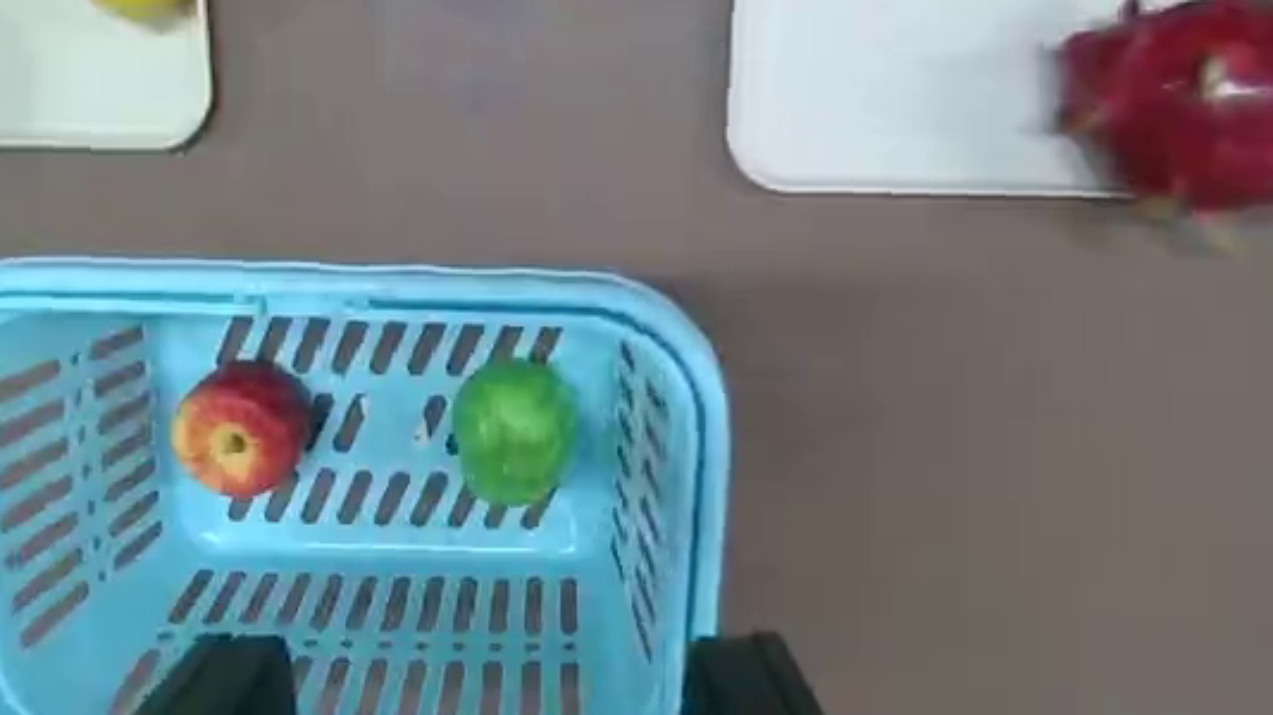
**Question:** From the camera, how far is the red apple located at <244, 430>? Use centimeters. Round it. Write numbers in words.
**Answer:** Forty-seven centimetres

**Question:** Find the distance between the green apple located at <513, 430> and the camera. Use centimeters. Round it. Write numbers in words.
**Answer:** Forty-six centimetres

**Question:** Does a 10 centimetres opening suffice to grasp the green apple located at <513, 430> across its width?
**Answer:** Yes

